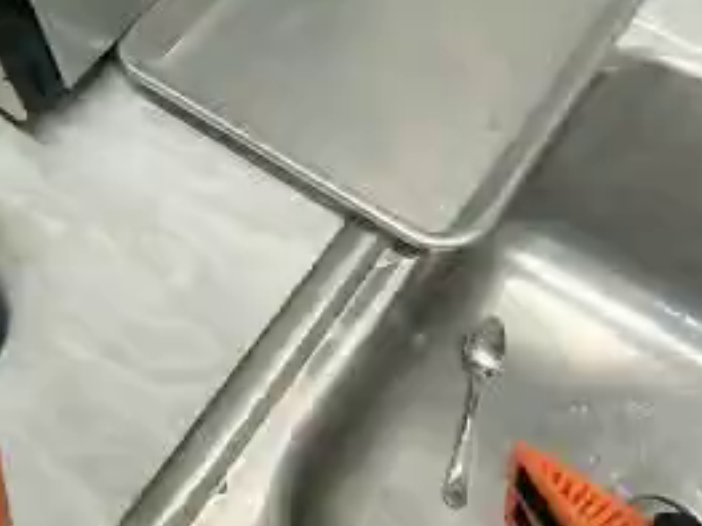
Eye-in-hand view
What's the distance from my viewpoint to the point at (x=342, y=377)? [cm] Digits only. 33.4
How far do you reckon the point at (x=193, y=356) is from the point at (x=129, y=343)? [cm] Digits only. 3.5
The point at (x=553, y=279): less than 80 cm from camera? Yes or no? Yes
